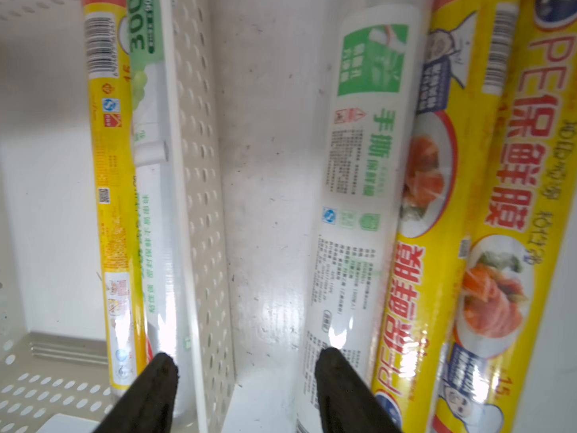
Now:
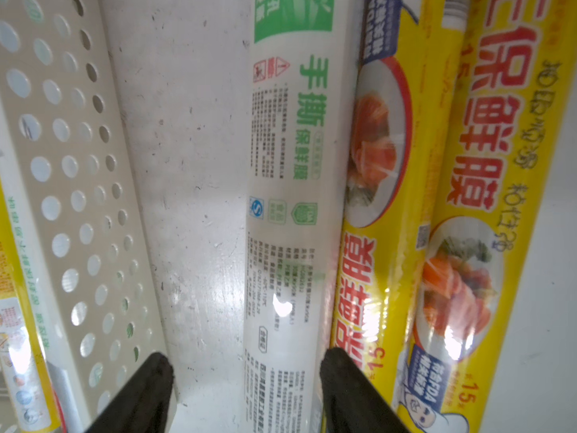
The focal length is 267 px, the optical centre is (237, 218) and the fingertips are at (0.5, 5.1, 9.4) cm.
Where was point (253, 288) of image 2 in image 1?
[321, 279]
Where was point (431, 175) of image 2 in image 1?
[472, 200]
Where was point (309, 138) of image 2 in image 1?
[377, 166]
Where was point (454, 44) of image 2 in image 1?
[493, 104]
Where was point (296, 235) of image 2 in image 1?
[361, 238]
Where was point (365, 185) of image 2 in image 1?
[417, 205]
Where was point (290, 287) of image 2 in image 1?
[353, 279]
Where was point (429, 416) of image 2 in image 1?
[466, 407]
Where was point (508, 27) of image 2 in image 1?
[535, 94]
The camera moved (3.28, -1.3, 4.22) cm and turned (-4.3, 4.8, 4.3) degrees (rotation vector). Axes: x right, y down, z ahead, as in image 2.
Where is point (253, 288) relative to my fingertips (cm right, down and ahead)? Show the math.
In image 1: (321, 279)
Lens distortion: small
Corrected for the turn = (321, 279) rotated by (4.3, -4.8, -4.3) degrees = (299, 252)
Parallax in x = 299 − 253 = 46 px
Pixels from centre = 299 − 237 = 62 px
Depth = (focal length × move right − pixels from centre × move ahead) / parallax = (267 × 3.28 − 62 × 4.22) / 46 = (875.76 − 261.64) / 46 = 614.12 / 46 = 13.4 cm
Right of the camera ≈ 0.8 cm
Down from the camera ≈ 3.2 cm
Offset = (right, down, depth) − fingertips = (0.8, 3.2, 13.4) − (0.5, 5.1, 9.4) = (0.3, -1.9, 4.0) cm
Would the fingertips close on that exact spot? no
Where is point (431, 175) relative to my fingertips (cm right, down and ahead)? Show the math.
In image 1: (472, 200)
Lens distortion: small
Corrected for the turn = (472, 200) rotated by (4.3, -4.8, -4.3) degrees = (434, 166)
Parallax in y = 166 − 175 = -9 px, too small to triangulate
Depth by eye ≈ 11.7 cm
Right of the camera = (x − centre x) × depth / focal length = (431 − 237) × 11.7 / 267 = 8.5 cm
Down from the camera = (y − centre y) × depth / focal length = (175 − 218) × 11.7 / 267 = -1.9 cm
Offset = (right, down, depth) − fingertips = (8.5, -1.9, 11.7) − (0.5, 5.1, 9.4) = (8.0, -7.0, 2.3) cm
Would the fingertips close on that exact spot? no
